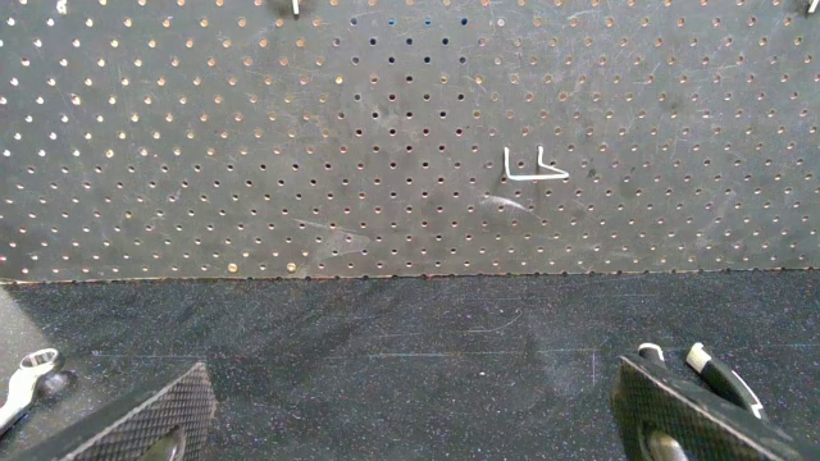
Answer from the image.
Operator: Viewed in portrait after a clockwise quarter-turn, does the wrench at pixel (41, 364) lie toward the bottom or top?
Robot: top
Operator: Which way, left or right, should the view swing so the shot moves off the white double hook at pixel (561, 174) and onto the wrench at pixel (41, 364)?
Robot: left
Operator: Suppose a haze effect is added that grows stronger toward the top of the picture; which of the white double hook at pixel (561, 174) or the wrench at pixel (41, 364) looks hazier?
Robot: the white double hook
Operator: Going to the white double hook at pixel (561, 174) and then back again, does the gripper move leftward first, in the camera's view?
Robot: no
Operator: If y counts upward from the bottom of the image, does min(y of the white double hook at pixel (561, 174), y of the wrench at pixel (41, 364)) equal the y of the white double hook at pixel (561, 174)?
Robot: no
